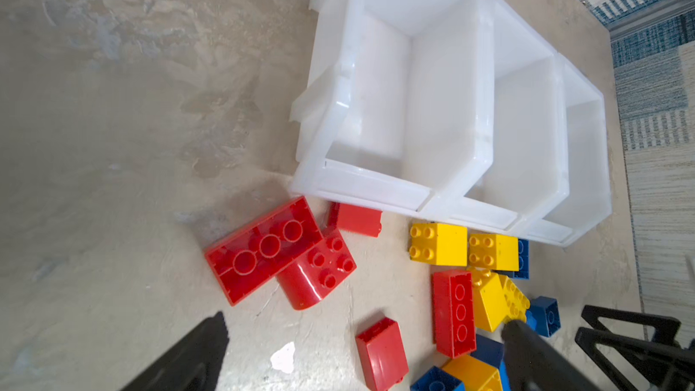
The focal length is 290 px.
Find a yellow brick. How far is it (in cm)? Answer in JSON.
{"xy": [438, 239], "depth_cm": 23.5}
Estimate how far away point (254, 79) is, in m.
0.199
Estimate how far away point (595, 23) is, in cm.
61.4
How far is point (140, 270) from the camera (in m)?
0.154
